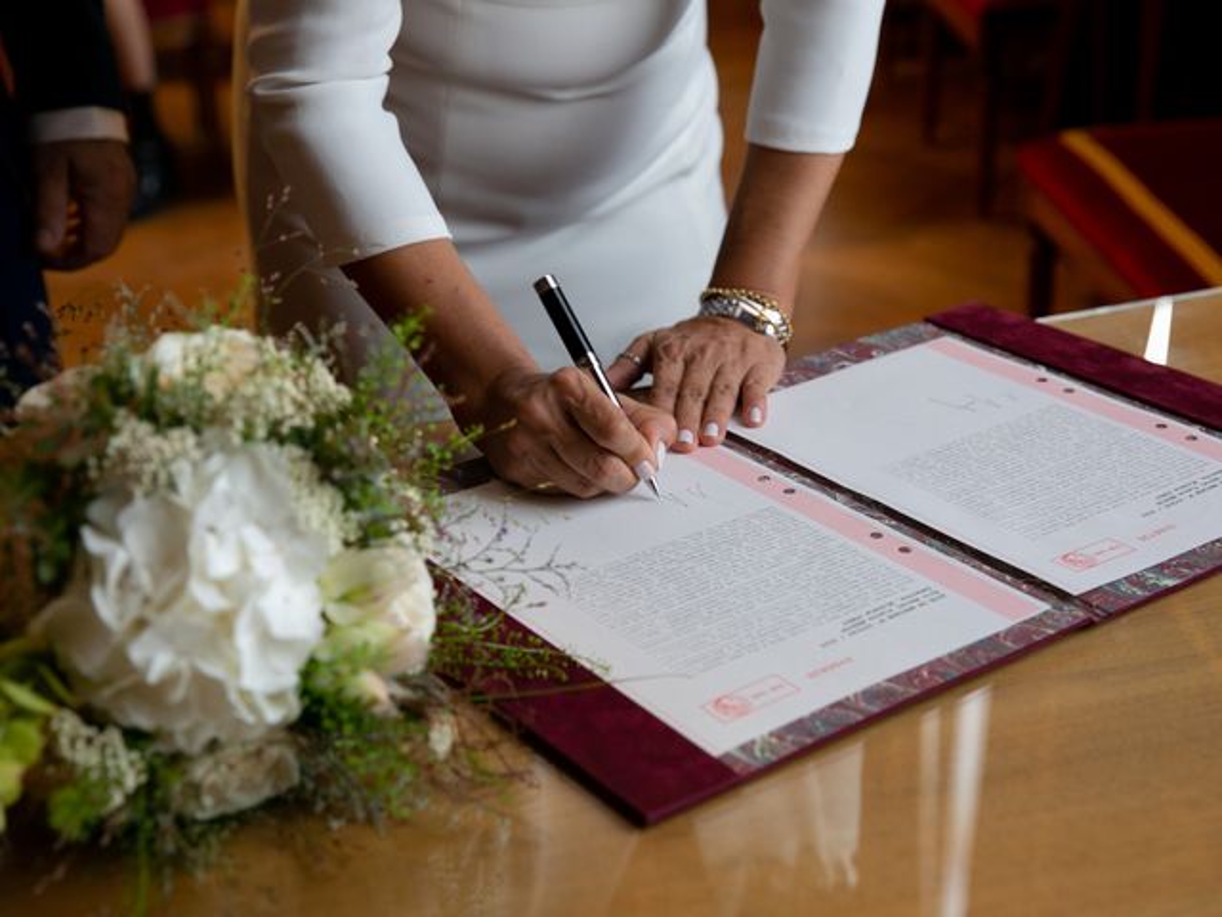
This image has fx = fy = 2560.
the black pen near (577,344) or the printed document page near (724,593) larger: the printed document page
